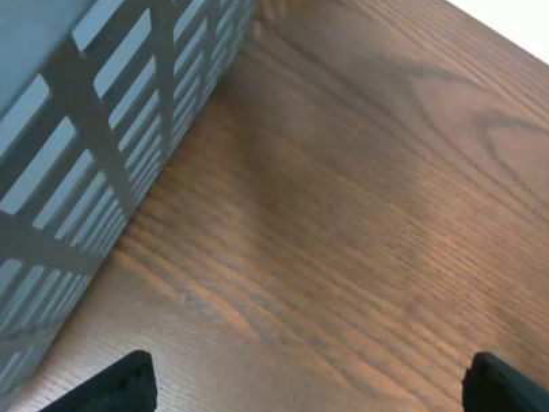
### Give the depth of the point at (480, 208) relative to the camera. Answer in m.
0.369 metres.

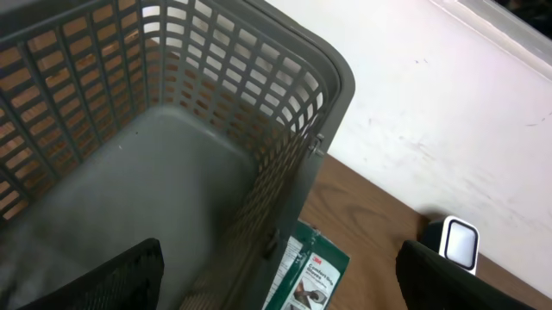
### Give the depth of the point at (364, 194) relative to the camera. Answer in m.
0.625 metres.

